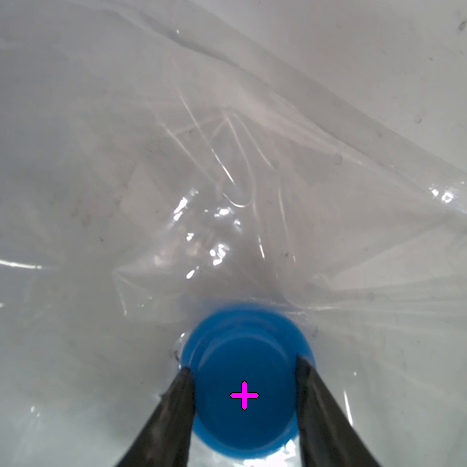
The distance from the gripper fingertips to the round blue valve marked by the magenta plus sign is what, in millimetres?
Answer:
9 mm
